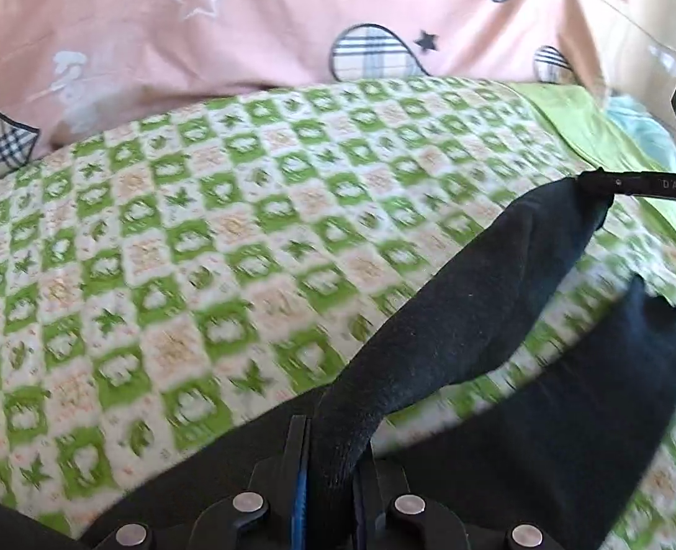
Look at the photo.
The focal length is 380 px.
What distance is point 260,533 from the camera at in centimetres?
6.3 cm
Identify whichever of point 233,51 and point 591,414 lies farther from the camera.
point 233,51
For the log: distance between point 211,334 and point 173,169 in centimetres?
19.2 cm
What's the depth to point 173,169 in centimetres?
34.4 cm
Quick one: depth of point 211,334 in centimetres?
24.7 cm
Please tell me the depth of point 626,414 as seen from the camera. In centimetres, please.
20.9 cm
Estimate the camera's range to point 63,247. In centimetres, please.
27.3 cm
